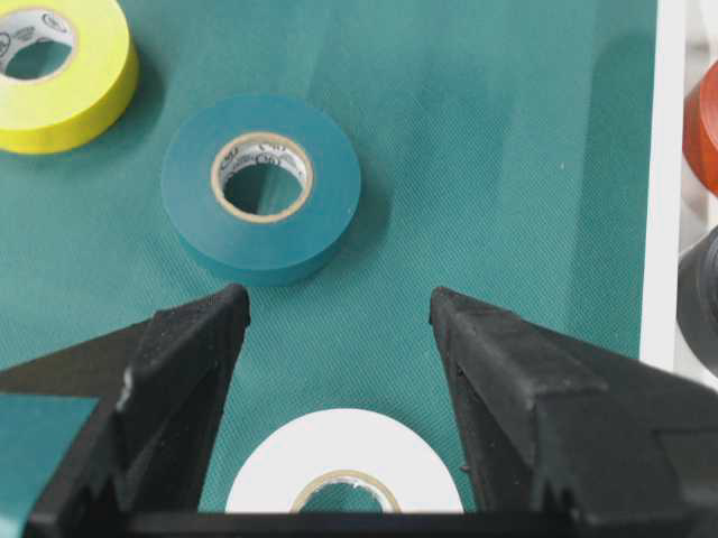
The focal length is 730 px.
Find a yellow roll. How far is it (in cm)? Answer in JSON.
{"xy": [53, 112], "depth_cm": 26.5}
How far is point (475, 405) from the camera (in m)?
0.130
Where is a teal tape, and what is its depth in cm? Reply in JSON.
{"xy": [250, 249], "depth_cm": 25.2}
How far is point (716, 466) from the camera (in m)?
0.079
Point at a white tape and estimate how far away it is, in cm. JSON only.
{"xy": [362, 448], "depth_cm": 23.2}
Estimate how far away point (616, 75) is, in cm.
31.4
